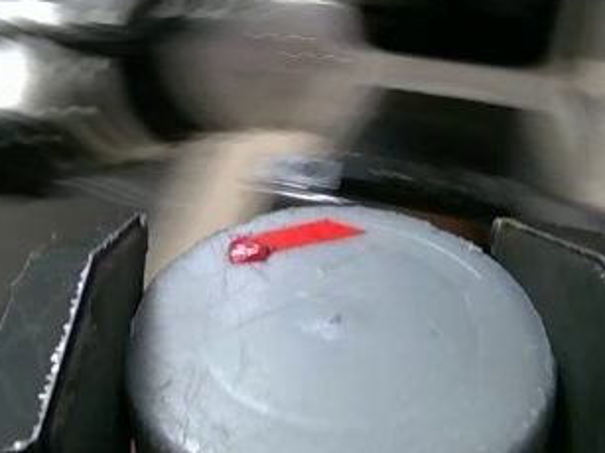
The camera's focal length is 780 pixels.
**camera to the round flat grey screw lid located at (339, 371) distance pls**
Somewhere near 3.1 inches.

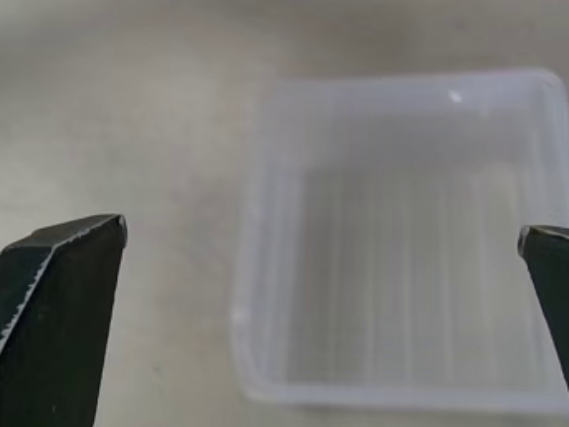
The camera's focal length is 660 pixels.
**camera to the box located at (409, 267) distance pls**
Somewhere near 9.6 inches.

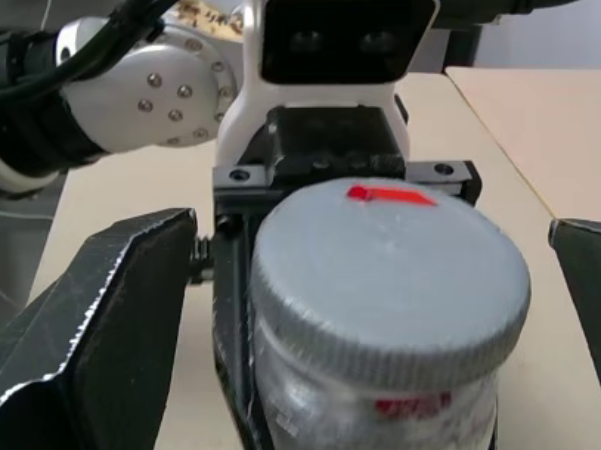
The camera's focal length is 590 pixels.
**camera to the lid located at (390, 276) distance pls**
Somewhere near 3.6 inches.

